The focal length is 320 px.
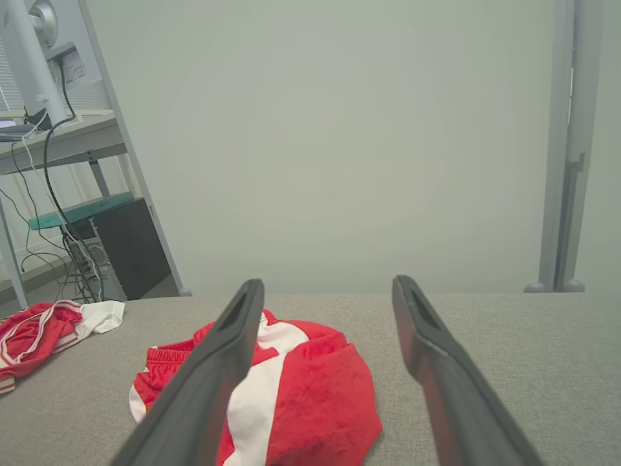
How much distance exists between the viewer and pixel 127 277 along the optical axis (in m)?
1.567

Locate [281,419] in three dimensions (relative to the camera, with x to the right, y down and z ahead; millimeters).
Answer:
(-19, 123, 202)

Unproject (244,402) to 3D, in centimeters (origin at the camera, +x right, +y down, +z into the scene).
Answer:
(-4.6, 11.7, 21.4)

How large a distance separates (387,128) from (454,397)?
643mm

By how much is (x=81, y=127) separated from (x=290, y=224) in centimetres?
66.0

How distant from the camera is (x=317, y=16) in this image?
0.625 m

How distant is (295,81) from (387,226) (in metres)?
0.355

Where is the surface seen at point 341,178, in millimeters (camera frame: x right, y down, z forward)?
(67, -118, 708)

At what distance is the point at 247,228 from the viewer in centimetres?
82.8

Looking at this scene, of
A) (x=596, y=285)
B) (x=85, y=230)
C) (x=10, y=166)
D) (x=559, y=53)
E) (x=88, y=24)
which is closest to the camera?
(x=559, y=53)

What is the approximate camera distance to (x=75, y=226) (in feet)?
4.603

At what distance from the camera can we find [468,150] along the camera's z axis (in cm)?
60.8

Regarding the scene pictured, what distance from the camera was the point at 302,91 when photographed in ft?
2.224

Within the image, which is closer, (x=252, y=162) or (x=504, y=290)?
(x=504, y=290)

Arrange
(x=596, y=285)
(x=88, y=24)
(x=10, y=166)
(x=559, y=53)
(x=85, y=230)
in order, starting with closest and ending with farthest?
1. (x=559, y=53)
2. (x=596, y=285)
3. (x=88, y=24)
4. (x=10, y=166)
5. (x=85, y=230)

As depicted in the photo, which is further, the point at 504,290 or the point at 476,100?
the point at 504,290

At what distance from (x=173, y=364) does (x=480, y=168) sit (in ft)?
1.988

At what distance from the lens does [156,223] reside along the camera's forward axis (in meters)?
0.920

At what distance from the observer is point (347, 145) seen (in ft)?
2.237

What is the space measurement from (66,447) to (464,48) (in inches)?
30.20

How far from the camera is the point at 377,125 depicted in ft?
2.133

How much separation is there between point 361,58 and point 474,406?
673 millimetres

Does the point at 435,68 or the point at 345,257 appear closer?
the point at 435,68
